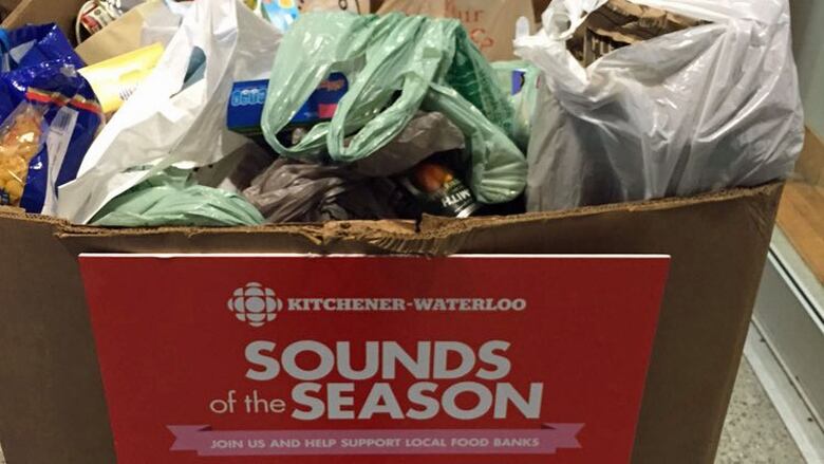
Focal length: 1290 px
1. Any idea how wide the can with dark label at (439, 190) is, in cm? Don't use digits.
Six centimetres.
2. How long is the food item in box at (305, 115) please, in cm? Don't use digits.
Sixteen centimetres.
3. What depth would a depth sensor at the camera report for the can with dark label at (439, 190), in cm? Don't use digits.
One hundred seventy-one centimetres.
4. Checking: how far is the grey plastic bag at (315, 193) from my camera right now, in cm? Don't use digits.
One hundred sixty-eight centimetres.
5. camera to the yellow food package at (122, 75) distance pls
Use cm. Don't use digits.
One hundred eighty-four centimetres.
